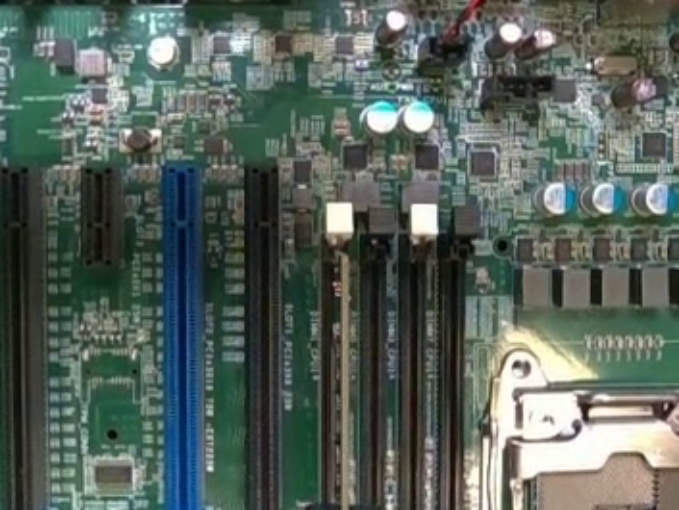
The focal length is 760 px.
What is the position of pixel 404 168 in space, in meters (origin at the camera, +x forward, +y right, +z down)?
(0.201, 0.017, -0.023)

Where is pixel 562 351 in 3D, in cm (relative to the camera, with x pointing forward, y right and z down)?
(20.7, 5.9, 2.6)

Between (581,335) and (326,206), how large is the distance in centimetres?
7.9

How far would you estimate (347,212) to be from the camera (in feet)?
0.60

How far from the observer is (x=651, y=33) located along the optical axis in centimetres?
20.6

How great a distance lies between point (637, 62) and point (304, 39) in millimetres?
89

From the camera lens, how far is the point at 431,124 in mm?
201

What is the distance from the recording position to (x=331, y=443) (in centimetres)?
20.1

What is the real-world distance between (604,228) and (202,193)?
10.7 centimetres

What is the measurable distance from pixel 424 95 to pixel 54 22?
0.322 feet

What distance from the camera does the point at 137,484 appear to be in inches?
7.75

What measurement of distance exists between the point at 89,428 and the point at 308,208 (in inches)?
3.21

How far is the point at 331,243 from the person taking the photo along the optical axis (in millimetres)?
185

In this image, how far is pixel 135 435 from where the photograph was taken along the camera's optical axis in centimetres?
19.7

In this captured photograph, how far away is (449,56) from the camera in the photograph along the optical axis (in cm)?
19.0

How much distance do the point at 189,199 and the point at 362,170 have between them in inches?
1.81

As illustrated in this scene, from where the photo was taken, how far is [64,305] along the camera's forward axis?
0.19m

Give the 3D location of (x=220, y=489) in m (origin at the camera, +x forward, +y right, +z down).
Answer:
(0.199, -0.032, 0.062)
